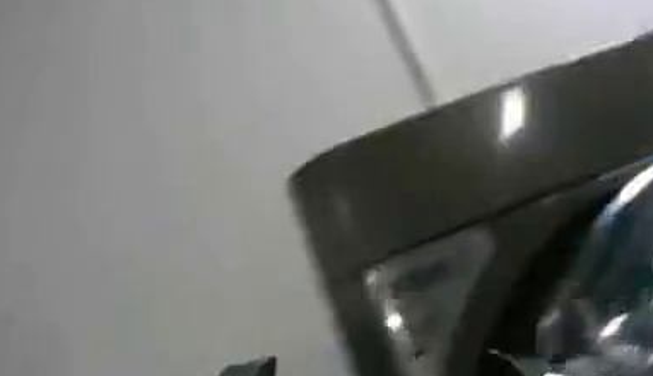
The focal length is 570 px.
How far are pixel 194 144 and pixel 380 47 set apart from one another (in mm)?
573

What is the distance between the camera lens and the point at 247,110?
5.018ft

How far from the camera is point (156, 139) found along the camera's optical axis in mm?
1507

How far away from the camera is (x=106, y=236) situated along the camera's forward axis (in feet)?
4.614

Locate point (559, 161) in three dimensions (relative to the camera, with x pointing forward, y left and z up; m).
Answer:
(0.537, -0.227, 0.026)

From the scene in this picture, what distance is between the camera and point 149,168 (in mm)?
1476

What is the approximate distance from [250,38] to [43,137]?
60.8 cm

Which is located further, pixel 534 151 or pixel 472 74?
pixel 472 74

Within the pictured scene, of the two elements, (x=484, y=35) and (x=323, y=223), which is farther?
(x=484, y=35)

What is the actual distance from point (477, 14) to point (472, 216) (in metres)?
1.235

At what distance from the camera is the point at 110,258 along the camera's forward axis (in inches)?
54.39

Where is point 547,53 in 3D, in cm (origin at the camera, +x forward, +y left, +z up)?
(155.4, -61.4, 36.9)

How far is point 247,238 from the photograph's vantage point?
4.549 ft

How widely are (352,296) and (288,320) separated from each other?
31.55 inches

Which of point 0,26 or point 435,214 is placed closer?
point 435,214

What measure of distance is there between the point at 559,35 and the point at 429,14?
366mm

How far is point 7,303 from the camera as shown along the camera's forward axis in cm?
135.3

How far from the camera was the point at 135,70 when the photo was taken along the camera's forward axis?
5.228ft

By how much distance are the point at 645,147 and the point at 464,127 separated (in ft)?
0.585

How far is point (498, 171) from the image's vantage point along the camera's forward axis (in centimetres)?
53.9

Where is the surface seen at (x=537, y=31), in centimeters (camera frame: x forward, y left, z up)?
(157.7, -59.2, 43.5)
